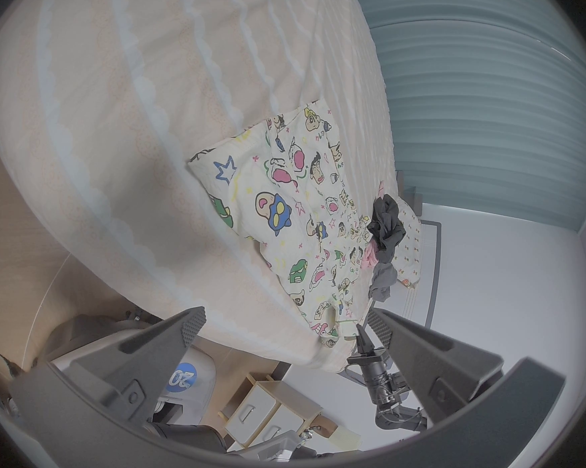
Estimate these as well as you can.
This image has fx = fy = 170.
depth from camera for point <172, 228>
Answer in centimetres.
Estimated at 13.5 cm.
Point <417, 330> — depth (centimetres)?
Roughly 5.8 cm from the viewpoint.
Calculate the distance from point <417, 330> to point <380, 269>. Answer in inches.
I'd say 42.8 in.
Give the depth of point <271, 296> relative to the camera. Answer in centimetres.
It's about 26.1 cm away.
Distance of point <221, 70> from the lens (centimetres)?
Point <221, 70> sits about 12.9 cm away.
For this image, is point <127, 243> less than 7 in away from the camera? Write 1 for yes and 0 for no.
1
